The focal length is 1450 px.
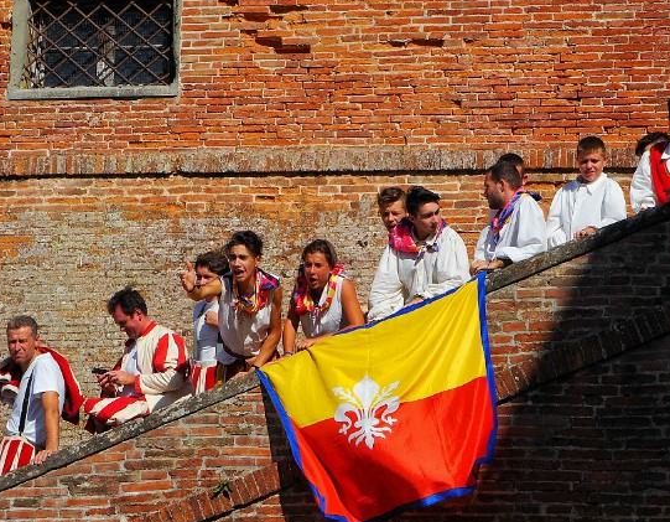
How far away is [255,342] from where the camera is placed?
1025cm

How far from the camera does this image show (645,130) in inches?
506

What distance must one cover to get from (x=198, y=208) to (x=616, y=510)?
5.45 metres

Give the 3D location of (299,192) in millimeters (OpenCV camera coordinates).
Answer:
(-327, -621, 13191)

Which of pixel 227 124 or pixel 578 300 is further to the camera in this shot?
pixel 227 124

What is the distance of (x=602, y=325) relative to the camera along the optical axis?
9.41 metres

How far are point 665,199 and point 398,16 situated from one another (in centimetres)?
405

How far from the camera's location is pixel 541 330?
9451 mm

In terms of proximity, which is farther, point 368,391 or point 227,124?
point 227,124

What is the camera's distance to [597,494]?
30.4ft

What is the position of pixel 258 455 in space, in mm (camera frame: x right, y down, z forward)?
(-509, 1288, 9616)

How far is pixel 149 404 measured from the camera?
10447 mm

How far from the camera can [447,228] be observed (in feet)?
32.9

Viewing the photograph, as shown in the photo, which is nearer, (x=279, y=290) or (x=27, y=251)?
(x=279, y=290)

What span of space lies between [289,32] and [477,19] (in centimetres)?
176

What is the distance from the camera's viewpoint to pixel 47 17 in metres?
14.0

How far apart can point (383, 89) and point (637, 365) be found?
4.77 metres

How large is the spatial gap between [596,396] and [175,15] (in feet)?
20.7

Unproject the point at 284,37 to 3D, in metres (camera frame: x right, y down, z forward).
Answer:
(-0.47, -2.08, 13.52)

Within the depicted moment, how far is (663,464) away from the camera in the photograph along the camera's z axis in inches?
363

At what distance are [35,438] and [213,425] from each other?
1.44m
